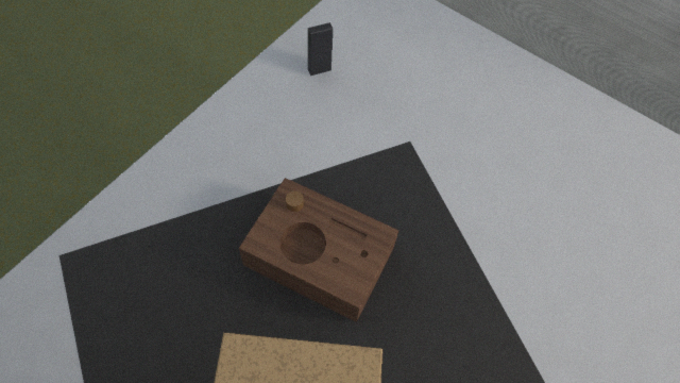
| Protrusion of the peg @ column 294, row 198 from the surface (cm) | 1.2 cm |
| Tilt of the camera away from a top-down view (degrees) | 30 degrees |
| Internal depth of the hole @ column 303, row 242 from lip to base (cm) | 1.5 cm |
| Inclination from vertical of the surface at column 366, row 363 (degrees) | 90 degrees |
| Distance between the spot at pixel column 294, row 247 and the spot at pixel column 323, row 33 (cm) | 24.9 cm |
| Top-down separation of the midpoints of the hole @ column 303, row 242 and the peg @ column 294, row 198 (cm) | 4.2 cm |
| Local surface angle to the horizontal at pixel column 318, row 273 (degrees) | 0 degrees |
